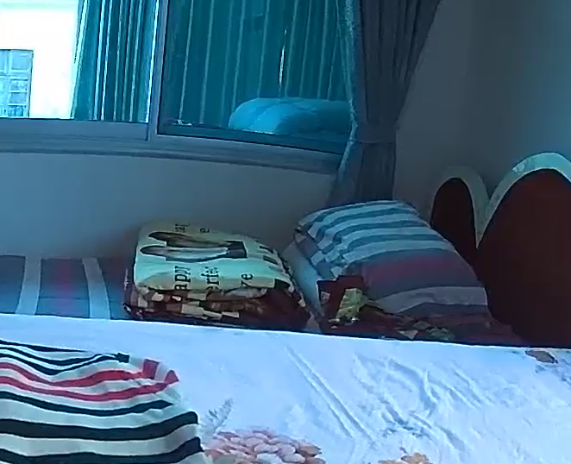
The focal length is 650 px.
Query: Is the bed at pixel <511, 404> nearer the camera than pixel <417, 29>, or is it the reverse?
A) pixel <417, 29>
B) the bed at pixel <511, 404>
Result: B)
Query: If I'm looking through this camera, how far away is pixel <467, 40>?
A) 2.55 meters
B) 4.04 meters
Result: A)
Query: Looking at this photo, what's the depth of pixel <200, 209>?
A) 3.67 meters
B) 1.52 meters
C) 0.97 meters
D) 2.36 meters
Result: D)
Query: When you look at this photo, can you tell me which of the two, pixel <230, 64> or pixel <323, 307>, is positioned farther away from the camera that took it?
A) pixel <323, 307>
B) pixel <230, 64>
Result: B)
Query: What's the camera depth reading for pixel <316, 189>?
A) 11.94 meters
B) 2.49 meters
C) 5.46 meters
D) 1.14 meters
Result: B)
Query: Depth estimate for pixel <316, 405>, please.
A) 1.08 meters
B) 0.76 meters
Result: B)
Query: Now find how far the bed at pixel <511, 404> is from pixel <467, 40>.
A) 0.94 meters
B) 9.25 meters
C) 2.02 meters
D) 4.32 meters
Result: C)
